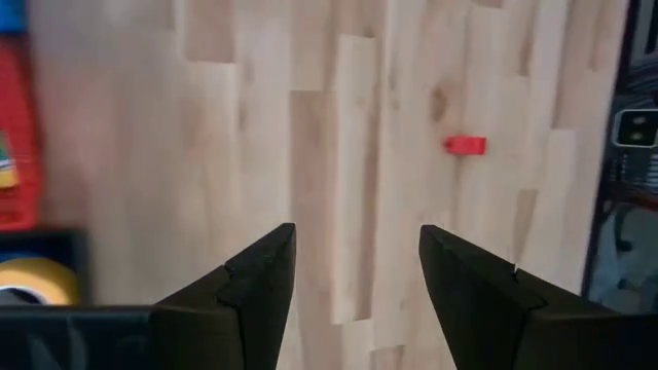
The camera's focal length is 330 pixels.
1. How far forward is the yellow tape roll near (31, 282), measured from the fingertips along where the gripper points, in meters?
0.075 meters.
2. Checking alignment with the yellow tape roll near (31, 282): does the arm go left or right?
Left.
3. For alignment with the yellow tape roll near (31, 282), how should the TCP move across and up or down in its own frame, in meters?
Left 0.196 meters, down 0.069 meters.
